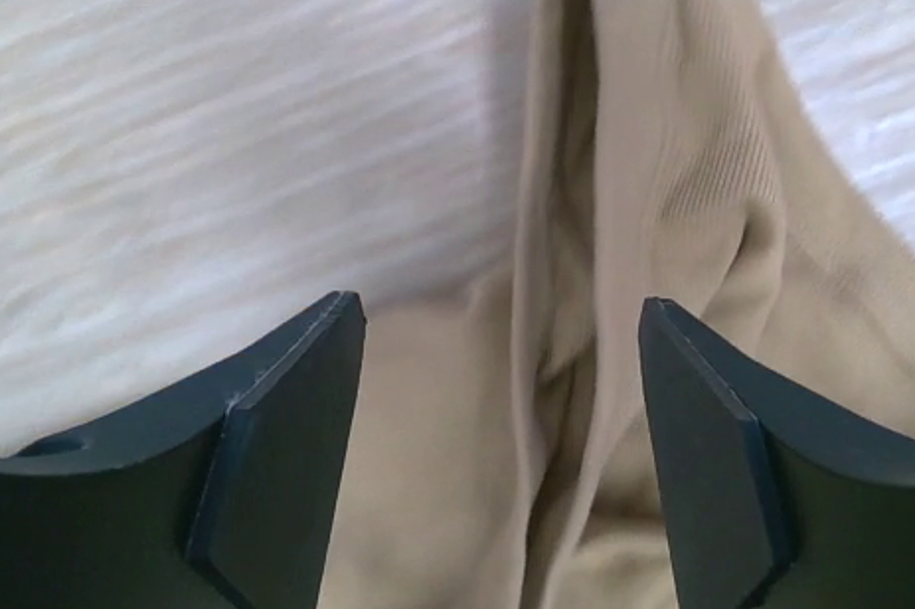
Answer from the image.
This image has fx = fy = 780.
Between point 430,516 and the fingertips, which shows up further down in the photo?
Point 430,516.

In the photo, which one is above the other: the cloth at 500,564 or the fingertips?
The fingertips.

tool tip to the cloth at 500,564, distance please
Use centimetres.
10.1 centimetres.

